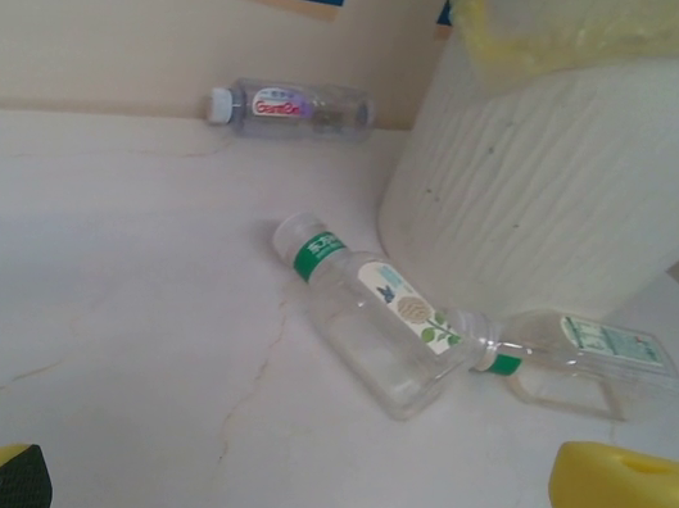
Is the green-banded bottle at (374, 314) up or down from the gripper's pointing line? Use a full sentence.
For pointing at the green-banded bottle at (374, 314), the required vertical shift in the gripper frame is down.

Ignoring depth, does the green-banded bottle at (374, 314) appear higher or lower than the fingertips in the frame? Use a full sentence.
In the frame, the green-banded bottle at (374, 314) appears higher than the fingertips.

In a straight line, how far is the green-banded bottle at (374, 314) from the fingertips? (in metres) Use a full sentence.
The green-banded bottle at (374, 314) sits 0.231 metres from the gripper's fingertips.

